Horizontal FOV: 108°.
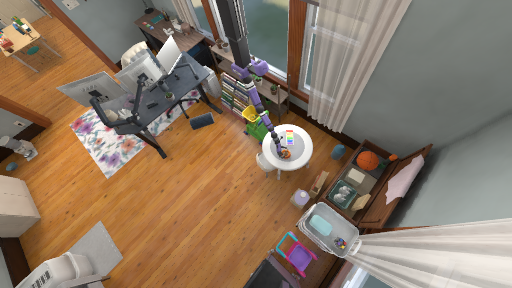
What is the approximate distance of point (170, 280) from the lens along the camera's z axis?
2169 mm

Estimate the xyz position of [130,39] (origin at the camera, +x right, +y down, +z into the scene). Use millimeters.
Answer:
(-2425, -2019, 3638)

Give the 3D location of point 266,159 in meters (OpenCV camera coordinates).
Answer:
(0.121, 0.179, 2.169)

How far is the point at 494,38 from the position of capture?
0.989 metres

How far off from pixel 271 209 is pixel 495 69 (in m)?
2.139

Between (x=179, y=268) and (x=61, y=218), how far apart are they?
6.383 ft

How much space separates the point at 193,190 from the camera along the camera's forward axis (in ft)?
8.504

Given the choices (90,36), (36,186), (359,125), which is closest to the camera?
(359,125)

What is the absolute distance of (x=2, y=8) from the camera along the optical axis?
15.537ft

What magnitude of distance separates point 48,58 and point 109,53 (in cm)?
228.3

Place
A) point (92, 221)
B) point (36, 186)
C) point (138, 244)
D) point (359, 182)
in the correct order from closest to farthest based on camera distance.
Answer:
point (359, 182), point (138, 244), point (92, 221), point (36, 186)

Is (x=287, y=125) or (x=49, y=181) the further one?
(x=49, y=181)

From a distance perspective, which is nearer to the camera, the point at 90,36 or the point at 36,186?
the point at 36,186

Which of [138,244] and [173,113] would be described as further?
[173,113]

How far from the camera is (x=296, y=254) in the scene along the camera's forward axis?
184.8 centimetres

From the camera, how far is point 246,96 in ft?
8.255

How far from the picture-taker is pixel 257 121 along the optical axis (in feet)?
7.563

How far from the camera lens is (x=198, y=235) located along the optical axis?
2.338 metres

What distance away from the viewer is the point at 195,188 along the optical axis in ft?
8.532

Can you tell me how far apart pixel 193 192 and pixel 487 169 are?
267.7cm

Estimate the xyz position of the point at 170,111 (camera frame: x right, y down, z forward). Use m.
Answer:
(-1.409, -0.535, 3.103)

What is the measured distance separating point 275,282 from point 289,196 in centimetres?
115.4

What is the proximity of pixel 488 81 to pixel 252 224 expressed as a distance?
230.8cm
